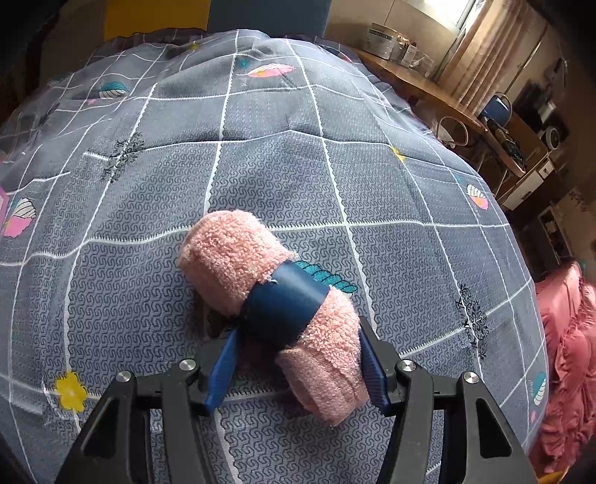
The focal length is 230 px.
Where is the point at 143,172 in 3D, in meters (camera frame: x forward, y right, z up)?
(0.158, -0.135, 0.077)

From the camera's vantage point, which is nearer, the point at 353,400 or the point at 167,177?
the point at 353,400

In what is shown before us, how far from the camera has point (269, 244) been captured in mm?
112

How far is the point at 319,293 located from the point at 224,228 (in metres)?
0.055

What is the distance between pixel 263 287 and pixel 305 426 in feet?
0.279

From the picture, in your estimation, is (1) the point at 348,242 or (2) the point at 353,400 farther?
(1) the point at 348,242

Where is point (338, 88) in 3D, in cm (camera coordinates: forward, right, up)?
(25.7, 6.0, 24.7)

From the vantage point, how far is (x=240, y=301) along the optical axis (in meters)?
0.103

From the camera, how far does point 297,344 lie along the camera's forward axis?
9.8 cm

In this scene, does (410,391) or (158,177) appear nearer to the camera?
(410,391)

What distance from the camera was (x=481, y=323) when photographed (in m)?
0.165

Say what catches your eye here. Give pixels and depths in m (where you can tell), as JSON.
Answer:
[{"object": "dark blue band", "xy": [285, 309]}, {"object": "rolled pink towel", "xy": [232, 257], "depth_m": 0.103}, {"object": "grey checked bedcover", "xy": [260, 166], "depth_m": 0.184}, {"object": "wooden desk", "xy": [428, 89], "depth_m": 0.527}]

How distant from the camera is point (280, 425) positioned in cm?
10.4

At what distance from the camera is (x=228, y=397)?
0.106 m

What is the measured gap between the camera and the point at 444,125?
663 mm

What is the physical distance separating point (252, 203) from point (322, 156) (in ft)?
0.296

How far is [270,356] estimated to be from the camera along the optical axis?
0.122m

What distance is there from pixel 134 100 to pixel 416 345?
15.71 inches
